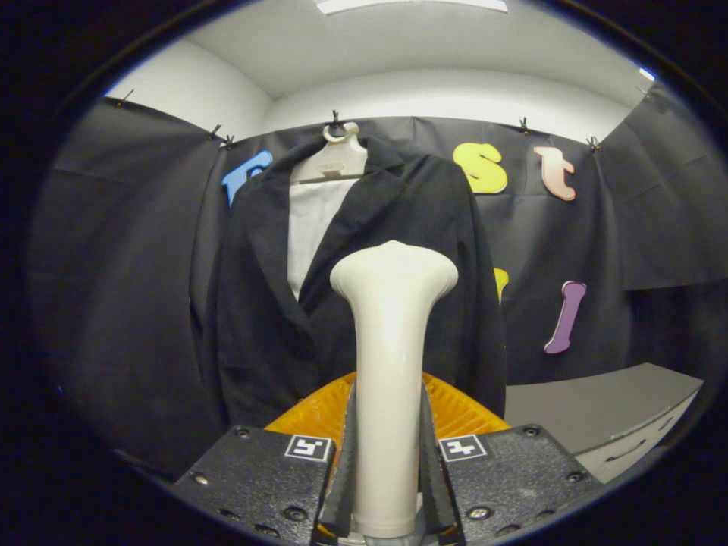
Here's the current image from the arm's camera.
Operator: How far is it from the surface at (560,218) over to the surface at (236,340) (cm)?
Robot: 99.3 cm.
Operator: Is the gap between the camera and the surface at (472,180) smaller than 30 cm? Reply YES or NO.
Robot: NO.
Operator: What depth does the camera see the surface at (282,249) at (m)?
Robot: 0.318 m.
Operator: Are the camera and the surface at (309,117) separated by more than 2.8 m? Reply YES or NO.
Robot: NO.
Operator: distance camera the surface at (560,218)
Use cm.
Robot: 63.7 cm.
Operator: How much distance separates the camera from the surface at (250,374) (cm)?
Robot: 28.7 cm.
